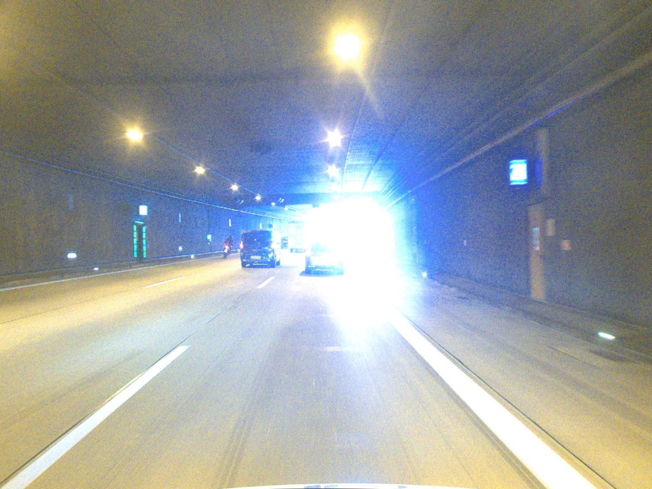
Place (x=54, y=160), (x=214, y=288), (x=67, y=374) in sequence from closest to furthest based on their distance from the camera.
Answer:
(x=67, y=374) < (x=214, y=288) < (x=54, y=160)

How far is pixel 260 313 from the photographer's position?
45.8ft

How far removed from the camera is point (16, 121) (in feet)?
62.9

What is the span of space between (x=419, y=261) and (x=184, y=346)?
1111 inches

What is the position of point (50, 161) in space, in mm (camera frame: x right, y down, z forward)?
(-10837, -3122, 25819)

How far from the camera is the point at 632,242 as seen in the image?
11237 mm

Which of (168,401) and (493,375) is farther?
(493,375)

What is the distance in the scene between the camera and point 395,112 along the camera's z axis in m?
19.8

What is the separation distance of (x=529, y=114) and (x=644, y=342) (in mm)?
8203

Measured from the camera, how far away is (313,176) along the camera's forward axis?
39845 millimetres

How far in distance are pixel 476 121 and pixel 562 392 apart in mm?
12797

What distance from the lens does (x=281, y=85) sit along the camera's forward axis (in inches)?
630

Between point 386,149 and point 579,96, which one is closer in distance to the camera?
point 579,96

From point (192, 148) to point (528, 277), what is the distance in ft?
46.9

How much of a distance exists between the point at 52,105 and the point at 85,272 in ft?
36.5

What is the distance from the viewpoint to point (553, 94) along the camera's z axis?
14.5 meters

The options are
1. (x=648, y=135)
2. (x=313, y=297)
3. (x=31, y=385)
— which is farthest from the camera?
(x=313, y=297)

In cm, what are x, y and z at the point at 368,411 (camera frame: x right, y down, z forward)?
(39, 144, 595)

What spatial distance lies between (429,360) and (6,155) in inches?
744

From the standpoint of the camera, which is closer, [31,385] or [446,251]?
[31,385]

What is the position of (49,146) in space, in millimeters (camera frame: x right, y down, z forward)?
(-10109, -3439, 23994)

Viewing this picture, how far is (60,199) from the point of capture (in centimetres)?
2735

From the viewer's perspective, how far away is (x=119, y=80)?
14.8 meters
